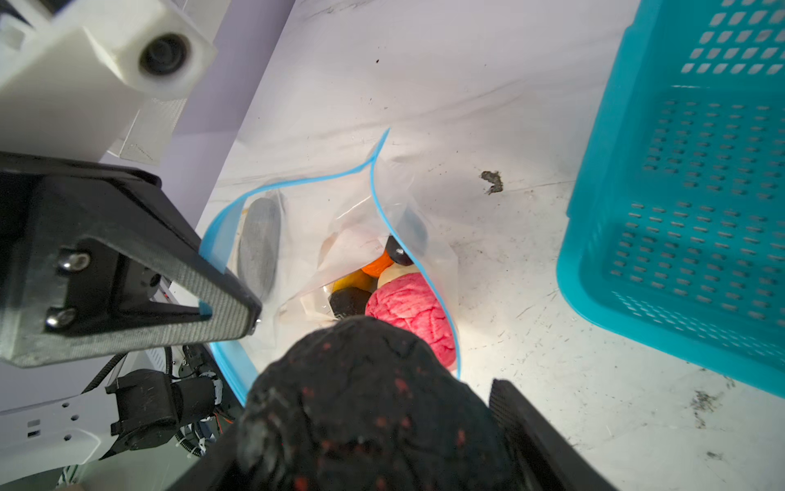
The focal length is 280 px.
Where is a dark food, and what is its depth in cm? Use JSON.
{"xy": [331, 399], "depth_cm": 5.7}
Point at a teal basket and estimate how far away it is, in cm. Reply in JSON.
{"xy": [671, 260], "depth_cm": 24.7}
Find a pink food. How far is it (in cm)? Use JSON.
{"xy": [404, 304], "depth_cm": 17.9}
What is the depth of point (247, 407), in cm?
6.0
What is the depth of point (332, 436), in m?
0.053
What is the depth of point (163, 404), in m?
0.360
